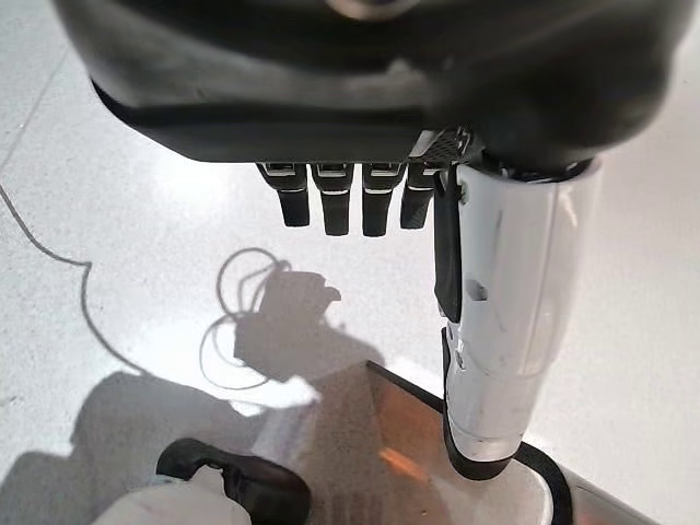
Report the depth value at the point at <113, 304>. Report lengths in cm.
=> 42.9 cm, roughly.
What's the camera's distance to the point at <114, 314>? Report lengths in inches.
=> That's 16.8 in.
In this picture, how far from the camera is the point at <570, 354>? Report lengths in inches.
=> About 23.5 in.
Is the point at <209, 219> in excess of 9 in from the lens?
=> Yep.
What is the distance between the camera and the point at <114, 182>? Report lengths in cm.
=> The point at <114, 182> sits about 47.2 cm away.
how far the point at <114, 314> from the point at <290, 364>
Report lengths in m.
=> I get 0.219 m.
